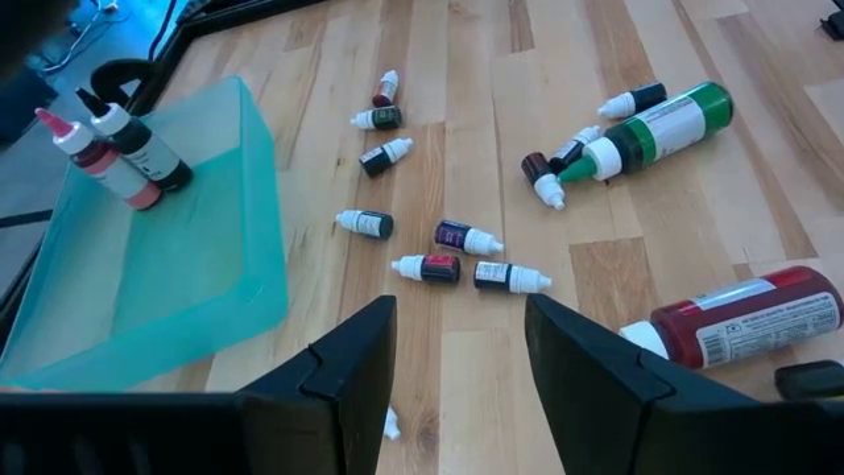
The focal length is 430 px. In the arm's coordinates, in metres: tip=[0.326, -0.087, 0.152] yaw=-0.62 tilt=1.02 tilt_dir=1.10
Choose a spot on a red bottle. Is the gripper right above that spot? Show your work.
Red bottle: at (778, 309)
Spot straight below the gripper: (513, 449)
Offset right in the picture: about 0.136 m
Offset up in the picture: about 0.047 m
Picture right, in the arm's axes = (cos(yaw), sin(yaw)) = (cos(-0.62), sin(-0.62)) = (0.814, -0.581)
Picture up, in the arm's axes = (-sin(yaw), cos(yaw)) = (0.581, 0.814)
Move = offset right * picture right + offset up * picture up = 0.136 * (0.814, -0.581) + 0.047 * (0.581, 0.814) = (0.138, -0.041) m
Target = tip + move = (0.326, -0.087) + (0.138, -0.041) = (0.464, -0.128) m
Distance to move = sqrt(0.138^2 + (-0.041)^2) = 0.144 m
Lined up (within 0.02 m)? 0.144 >= 0.02, so no
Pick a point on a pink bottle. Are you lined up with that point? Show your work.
Pink bottle: at (95, 157)
Spot straight below the gripper: (513, 449)
Offset right in the picture: about -0.338 m
Offset up in the picture: about 0.241 m
Picture right, in the arm's axes = (cos(yaw), sin(yaw)) = (cos(-0.62), sin(-0.62)) = (0.814, -0.581)
Picture up, in the arm's axes = (-sin(yaw), cos(yaw)) = (0.581, 0.814)
Move = offset right * picture right + offset up * picture up = -0.338 * (0.814, -0.581) + 0.241 * (0.581, 0.814) = (-0.135, 0.393) m
Target = tip + move = (0.326, -0.087) + (-0.135, 0.393) = (0.191, 0.306) m
Distance to move = sqrt((-0.135)^2 + 0.393^2) = 0.416 m
Lined up (within 0.02 m)? 0.416 >= 0.02, so no
